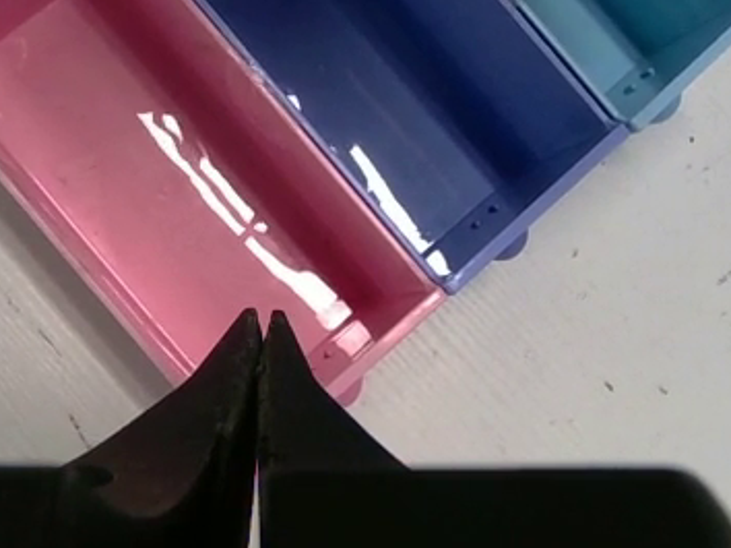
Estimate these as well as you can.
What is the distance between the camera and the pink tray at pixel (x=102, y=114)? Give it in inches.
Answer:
approximately 11.1 inches
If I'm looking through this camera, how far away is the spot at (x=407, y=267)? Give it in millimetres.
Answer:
approximately 235 millimetres
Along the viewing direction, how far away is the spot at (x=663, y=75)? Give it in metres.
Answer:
approximately 0.271 metres
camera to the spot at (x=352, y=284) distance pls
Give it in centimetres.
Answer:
approximately 29.3 centimetres
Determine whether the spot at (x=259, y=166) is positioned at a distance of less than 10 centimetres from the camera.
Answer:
no
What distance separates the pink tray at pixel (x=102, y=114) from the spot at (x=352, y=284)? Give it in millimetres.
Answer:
approximately 109 millimetres
